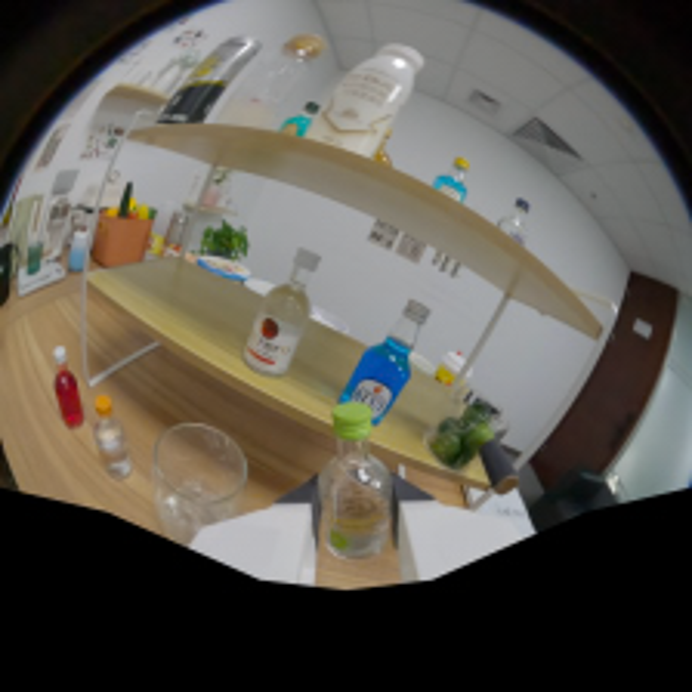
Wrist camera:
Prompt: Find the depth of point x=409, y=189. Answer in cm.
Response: Depth: 13.0 centimetres.

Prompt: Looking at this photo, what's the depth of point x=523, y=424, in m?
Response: The depth is 2.186 metres.

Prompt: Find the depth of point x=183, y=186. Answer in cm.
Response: That's 100.6 centimetres.

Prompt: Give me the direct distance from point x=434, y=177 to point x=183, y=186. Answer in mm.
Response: About 1653 millimetres.

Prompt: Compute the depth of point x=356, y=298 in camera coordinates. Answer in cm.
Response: 197.9 centimetres.

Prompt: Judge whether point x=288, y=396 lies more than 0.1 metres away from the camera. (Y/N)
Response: Y

